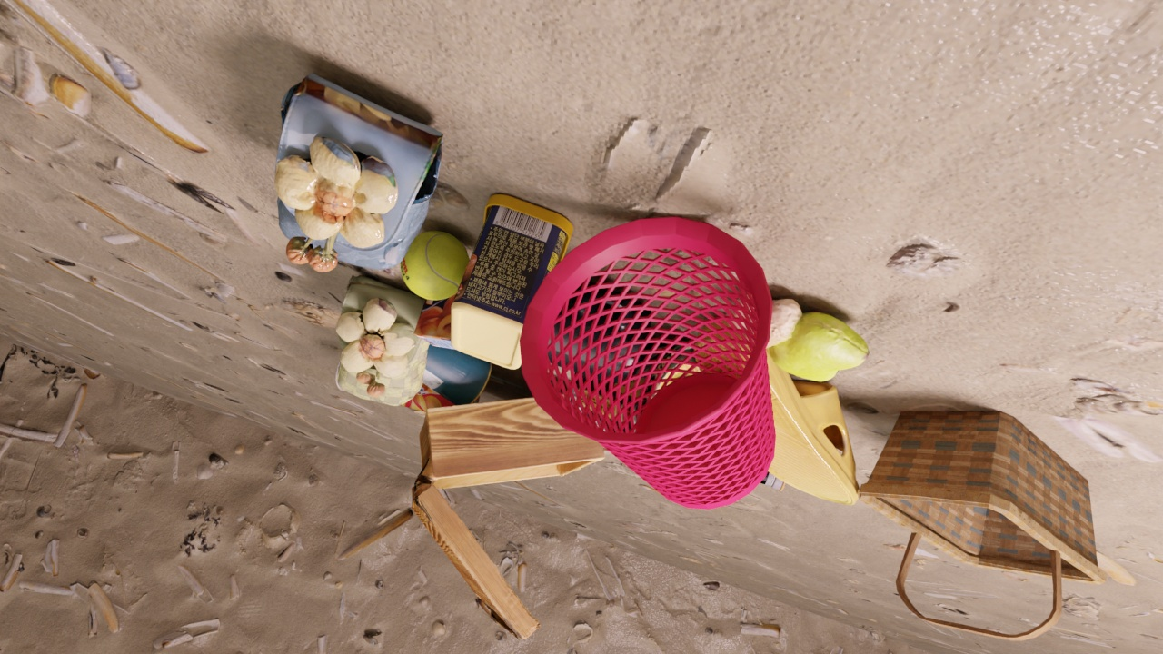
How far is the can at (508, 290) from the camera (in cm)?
72.7
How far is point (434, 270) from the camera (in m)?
0.755
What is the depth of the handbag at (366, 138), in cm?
64.0
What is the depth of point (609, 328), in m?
0.730
